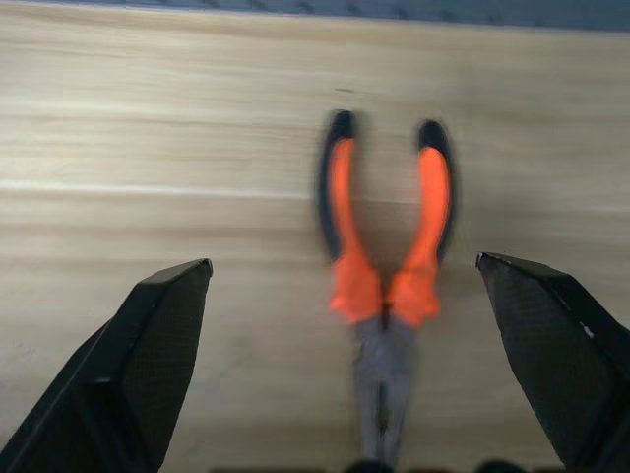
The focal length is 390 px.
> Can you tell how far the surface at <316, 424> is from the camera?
0.161 metres or so.
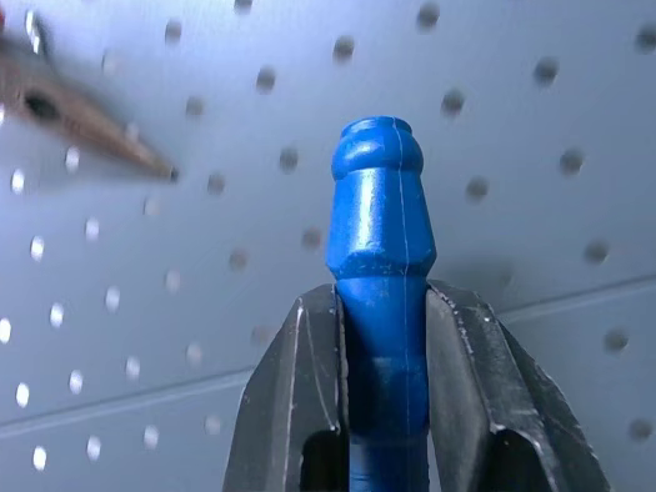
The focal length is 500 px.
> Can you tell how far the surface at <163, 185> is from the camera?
0.149 metres or so.
